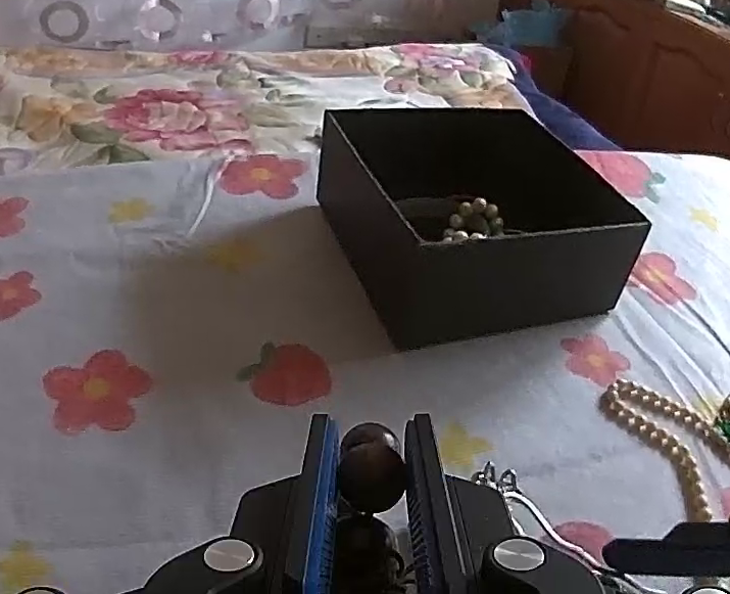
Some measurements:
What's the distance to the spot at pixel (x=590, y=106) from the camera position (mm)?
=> 1854 millimetres.
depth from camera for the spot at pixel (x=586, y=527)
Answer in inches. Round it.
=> 8 inches.
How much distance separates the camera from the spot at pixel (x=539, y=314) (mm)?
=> 288 millimetres.
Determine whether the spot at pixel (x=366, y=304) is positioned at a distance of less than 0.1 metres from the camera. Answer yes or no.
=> No.
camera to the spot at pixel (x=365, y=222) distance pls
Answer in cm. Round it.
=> 28 centimetres.
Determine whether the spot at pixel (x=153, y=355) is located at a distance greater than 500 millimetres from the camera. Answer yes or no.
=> No.
